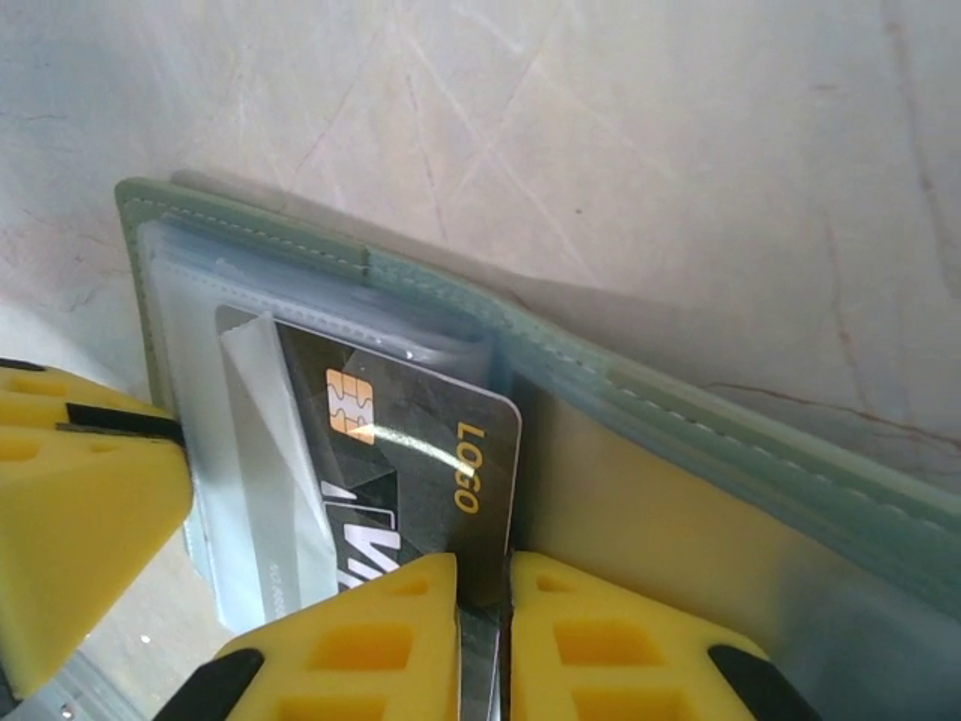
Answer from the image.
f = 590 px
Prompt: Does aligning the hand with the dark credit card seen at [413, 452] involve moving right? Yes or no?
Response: No.

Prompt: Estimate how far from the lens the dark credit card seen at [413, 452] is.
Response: 86 mm.

